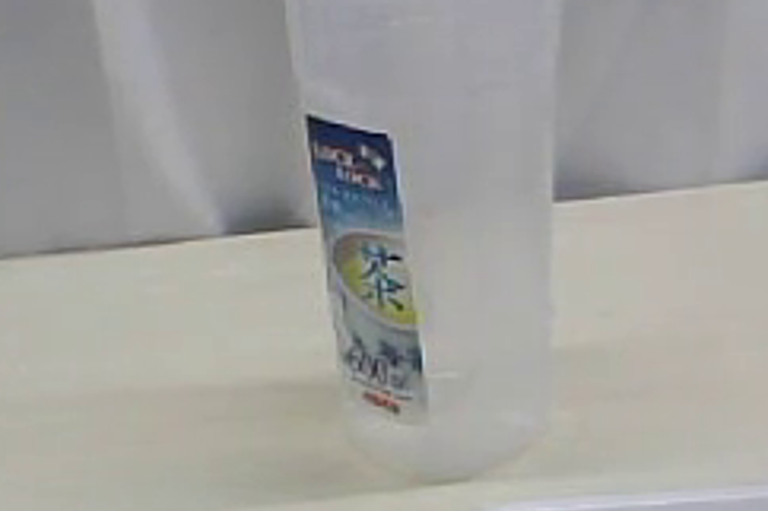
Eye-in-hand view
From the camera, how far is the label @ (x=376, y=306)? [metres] 0.475m.
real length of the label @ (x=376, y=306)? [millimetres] About 93mm, I think.
